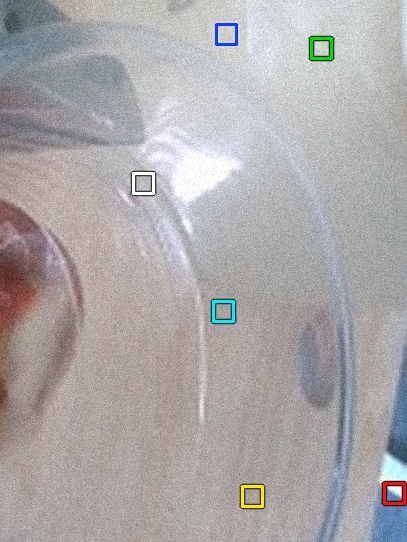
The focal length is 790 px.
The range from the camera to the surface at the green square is 0.207 m.
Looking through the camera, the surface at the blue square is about 0.236 m away.
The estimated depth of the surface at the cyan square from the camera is 0.131 m.
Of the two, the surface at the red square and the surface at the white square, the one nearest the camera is the surface at the white square.
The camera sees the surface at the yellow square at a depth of 0.116 m.
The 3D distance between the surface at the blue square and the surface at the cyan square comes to 0.130 m.
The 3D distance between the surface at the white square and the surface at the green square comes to 0.106 m.
